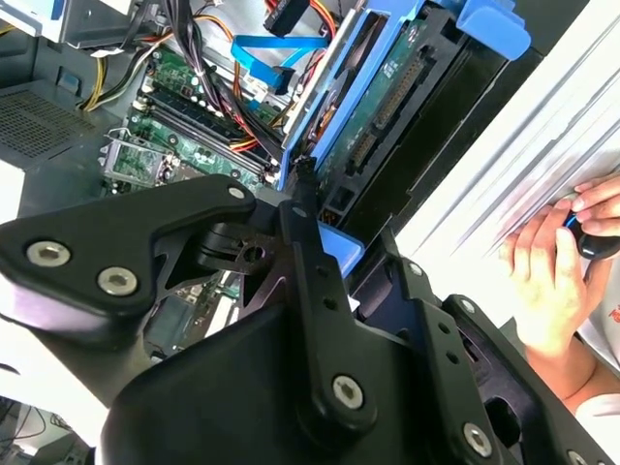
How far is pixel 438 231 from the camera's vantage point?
46.3 centimetres

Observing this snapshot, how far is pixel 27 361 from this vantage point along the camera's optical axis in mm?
62

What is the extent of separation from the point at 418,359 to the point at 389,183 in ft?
0.218

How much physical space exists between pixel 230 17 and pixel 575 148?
0.378 metres

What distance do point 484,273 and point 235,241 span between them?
456 mm

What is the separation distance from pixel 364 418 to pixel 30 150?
1.162ft

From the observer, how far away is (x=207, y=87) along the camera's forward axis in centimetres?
32.3

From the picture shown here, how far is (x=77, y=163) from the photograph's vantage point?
364mm

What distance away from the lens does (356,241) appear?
12.8 centimetres

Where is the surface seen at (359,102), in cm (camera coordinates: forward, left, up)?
(13.5, -1.8, 4.5)

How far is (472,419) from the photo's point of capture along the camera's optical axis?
70 millimetres

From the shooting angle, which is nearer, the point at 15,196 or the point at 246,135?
the point at 15,196

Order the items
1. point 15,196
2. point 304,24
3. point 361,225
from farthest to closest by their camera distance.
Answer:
1. point 304,24
2. point 15,196
3. point 361,225

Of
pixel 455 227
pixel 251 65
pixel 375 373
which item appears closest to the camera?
pixel 375 373

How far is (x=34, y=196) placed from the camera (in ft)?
1.051

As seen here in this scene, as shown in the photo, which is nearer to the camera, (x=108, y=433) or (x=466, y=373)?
(x=108, y=433)

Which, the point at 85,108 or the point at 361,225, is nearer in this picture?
the point at 361,225

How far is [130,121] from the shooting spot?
40.4 centimetres

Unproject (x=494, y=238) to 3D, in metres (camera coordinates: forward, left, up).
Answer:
(0.463, -0.225, -0.010)

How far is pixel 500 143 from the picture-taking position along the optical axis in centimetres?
40.5

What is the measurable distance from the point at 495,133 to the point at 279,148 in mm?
231

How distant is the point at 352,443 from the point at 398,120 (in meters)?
0.098

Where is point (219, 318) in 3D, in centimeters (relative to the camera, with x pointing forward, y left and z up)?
(48.2, 11.1, -11.0)
